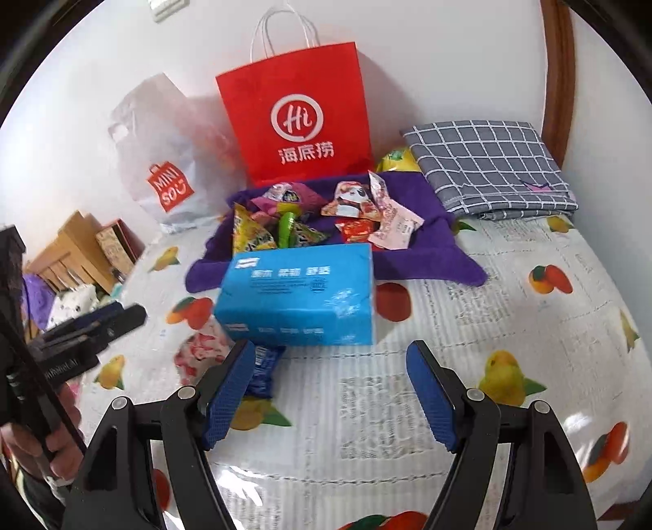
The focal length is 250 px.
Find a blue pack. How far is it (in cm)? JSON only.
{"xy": [309, 295], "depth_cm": 21.5}
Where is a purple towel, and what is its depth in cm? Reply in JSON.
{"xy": [433, 255], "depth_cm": 25.8}
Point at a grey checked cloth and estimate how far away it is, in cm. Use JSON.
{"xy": [494, 170], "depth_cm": 36.0}
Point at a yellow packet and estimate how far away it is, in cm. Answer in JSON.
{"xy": [250, 236], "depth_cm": 31.9}
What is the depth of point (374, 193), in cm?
35.3
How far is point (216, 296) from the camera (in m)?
0.318
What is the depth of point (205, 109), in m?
0.390
